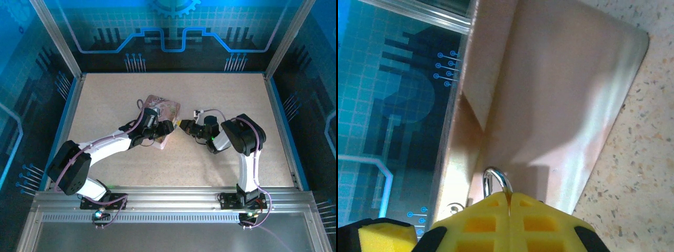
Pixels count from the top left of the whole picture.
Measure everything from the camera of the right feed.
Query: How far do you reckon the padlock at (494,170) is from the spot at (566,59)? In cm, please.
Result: Looks like 6.4 cm.
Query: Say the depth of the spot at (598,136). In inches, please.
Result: Roughly 4.5 in.
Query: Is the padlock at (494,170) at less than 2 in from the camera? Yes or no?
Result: no
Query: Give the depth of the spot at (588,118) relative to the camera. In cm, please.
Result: 11.0 cm from the camera.
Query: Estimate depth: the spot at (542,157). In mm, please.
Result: Roughly 110 mm from the viewpoint.
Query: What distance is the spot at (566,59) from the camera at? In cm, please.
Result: That's 9.7 cm.
